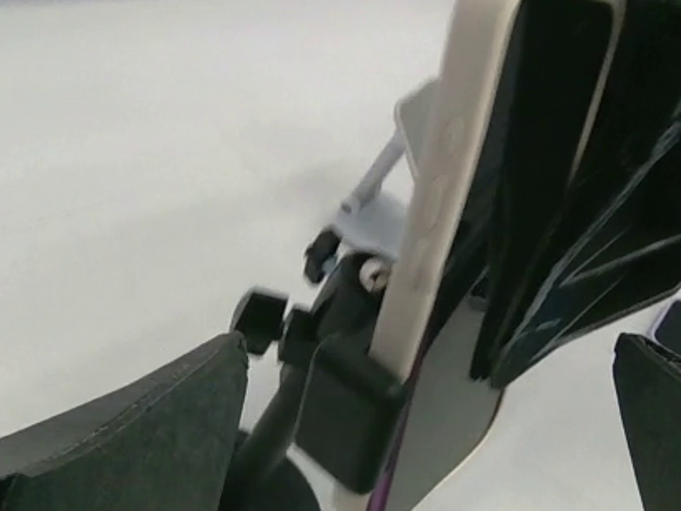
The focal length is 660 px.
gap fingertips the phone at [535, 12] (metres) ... 0.076
